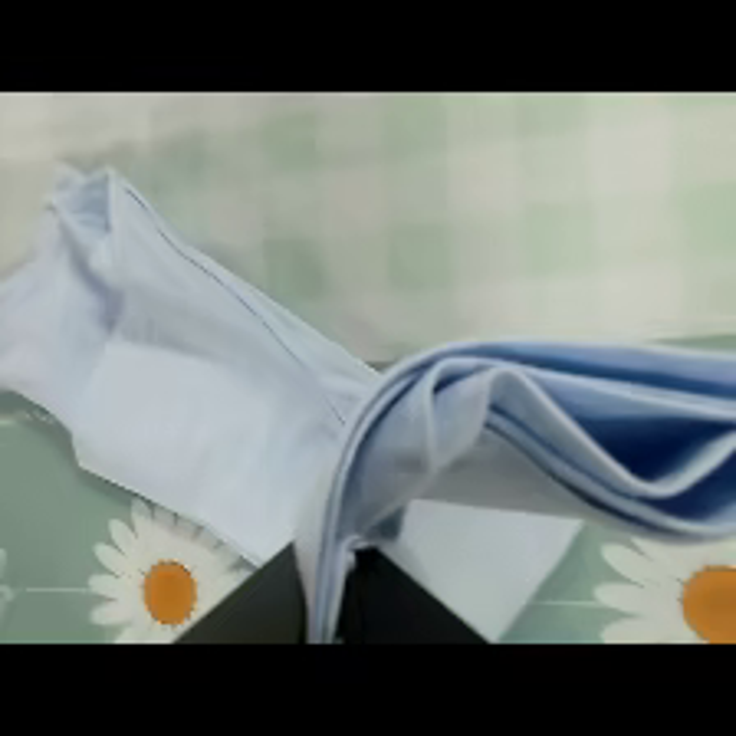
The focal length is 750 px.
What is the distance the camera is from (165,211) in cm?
49.1

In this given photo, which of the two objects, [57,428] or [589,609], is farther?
[57,428]

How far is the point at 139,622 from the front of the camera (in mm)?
471

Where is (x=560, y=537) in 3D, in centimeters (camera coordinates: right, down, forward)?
(12.6, 6.6, 39.3)

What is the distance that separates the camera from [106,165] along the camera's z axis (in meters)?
0.507

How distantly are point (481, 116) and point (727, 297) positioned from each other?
0.546 ft

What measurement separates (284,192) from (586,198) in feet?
0.580

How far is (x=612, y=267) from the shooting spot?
15.80 inches

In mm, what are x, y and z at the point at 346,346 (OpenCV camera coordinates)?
(16, -37, 443)

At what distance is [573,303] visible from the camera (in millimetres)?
405

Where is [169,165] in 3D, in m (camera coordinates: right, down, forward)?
(-0.098, -0.159, 0.492)

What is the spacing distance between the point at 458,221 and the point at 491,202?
21mm

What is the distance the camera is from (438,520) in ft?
1.338

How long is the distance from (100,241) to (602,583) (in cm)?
35.5

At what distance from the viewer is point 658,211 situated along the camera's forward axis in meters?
0.397

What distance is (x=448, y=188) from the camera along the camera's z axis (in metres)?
0.434

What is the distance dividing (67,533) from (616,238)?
0.378 m

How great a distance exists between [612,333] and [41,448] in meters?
0.365

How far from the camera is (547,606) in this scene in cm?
39.3

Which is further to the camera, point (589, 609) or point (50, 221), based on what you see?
point (50, 221)
